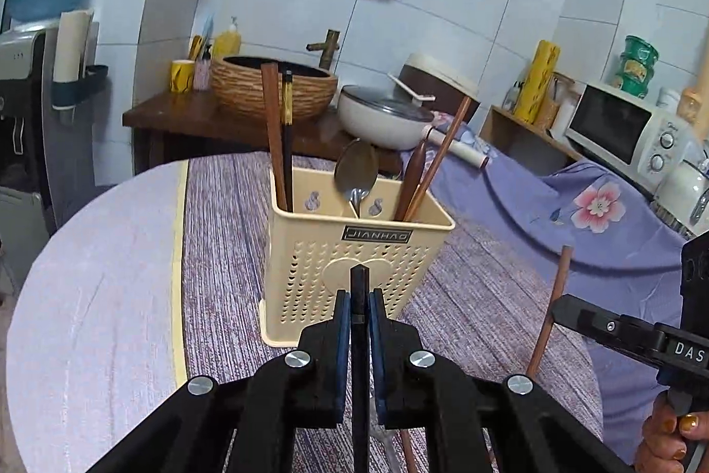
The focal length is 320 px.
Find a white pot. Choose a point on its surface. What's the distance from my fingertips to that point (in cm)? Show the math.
Where the fingertips would meet: pixel (360, 299), depth ≈ 13.1 cm
White pot: pixel (391, 124), depth ≈ 79.1 cm
Forward = object depth − fingertip depth = 79.1 − 13.1 = 66.0 cm
Right of the fingertips ≈ 7.9 cm
Down from the fingertips ≈ -27.1 cm
Total distance = √(forward² + right² + down²) = √(66.0² + 7.9² + (-27.1)²) = 71.8 cm
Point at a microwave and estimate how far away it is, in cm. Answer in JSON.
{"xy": [606, 111], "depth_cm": 76.3}
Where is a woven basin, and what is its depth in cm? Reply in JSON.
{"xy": [237, 75], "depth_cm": 69.5}
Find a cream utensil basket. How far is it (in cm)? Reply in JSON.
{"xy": [314, 243], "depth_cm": 21.4}
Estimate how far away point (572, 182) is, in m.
0.767
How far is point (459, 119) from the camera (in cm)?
28.5
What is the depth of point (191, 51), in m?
0.916
